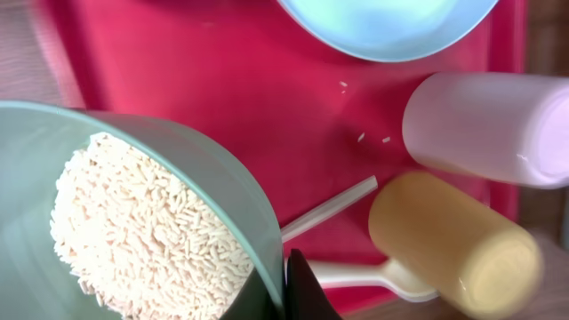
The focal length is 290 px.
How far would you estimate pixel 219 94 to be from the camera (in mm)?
190

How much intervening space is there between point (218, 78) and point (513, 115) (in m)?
0.168

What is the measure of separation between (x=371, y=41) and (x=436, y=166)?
0.102m

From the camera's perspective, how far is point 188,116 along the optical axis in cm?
19.0

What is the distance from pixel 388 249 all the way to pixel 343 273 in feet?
0.134

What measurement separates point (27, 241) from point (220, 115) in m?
0.117

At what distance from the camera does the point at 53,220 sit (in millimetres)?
127

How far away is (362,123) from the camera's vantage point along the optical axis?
0.701ft

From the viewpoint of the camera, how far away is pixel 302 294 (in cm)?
6.4

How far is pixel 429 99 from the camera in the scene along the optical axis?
0.195m

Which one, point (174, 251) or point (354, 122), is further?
point (354, 122)

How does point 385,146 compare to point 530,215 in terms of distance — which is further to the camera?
point 530,215

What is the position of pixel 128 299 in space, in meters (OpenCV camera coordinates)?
(-0.072, 0.063, 0.131)

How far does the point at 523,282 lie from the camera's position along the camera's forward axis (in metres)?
0.164

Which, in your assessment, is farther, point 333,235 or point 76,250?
point 333,235

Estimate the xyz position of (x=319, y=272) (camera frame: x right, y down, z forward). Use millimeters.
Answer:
(27, 88, 227)

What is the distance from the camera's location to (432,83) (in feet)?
0.659
